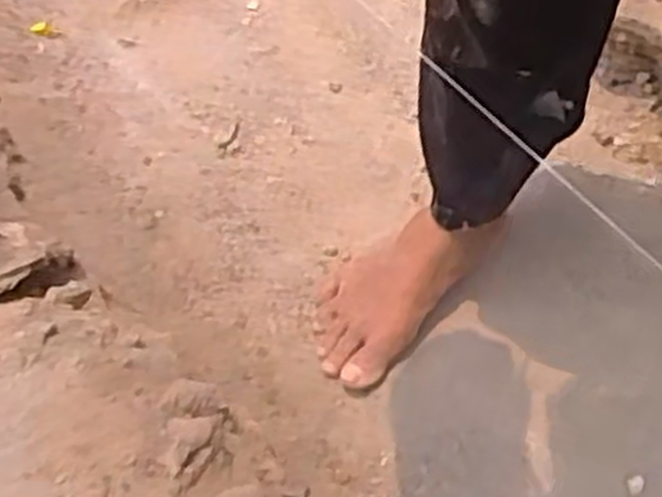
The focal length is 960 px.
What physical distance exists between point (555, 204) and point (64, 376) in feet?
1.519

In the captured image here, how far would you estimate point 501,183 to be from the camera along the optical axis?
2.442 feet

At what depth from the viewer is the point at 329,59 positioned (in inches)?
38.71

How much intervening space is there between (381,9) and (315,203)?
255 mm

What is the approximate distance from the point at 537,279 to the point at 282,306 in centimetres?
22.2

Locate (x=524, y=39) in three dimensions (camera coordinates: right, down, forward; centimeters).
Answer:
(12.9, -13.8, 61.4)

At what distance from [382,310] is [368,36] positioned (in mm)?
348

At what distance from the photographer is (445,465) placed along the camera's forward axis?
0.744 meters

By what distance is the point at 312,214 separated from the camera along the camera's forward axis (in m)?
0.882

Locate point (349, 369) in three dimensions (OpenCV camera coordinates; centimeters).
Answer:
(1.8, 9.5, 77.6)

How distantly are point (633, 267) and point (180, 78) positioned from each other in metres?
0.475

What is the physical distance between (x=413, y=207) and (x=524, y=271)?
0.120 meters

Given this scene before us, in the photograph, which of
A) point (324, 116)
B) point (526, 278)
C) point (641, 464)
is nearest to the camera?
point (641, 464)

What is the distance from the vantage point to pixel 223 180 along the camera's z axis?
2.956 feet

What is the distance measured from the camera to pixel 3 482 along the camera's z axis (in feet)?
1.863

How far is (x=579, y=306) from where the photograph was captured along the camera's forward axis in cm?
81.7

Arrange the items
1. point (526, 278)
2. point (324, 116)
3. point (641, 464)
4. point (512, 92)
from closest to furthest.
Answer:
point (512, 92)
point (641, 464)
point (526, 278)
point (324, 116)

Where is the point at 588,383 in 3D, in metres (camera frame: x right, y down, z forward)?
(0.215, 0.112, 0.776)

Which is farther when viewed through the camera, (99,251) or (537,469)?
(99,251)

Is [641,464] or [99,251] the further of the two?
[99,251]

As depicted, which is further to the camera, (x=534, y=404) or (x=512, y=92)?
(x=534, y=404)

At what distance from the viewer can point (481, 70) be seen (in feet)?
2.062

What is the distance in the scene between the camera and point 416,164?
0.906 m
